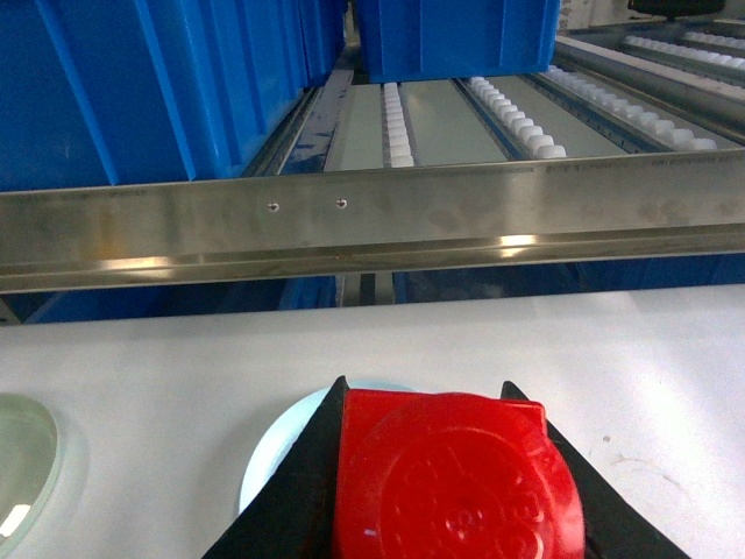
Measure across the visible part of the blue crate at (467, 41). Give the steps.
Actual span ~ 31.8 cm
Edges: (361, 41), (553, 41)
Span in pixels = 553 - 361 = 192 px
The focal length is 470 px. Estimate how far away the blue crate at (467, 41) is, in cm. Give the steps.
Depth = focal length * actual span / span in pixels = 470 * 31.8 / 192 = 77.8 cm
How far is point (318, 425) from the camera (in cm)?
7.8
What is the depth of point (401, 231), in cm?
39.6
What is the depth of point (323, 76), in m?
0.756
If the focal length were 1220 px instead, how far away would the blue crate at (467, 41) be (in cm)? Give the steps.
Depth = focal length * actual span / span in pixels = 1220 * 31.8 / 192 = 202.1 cm
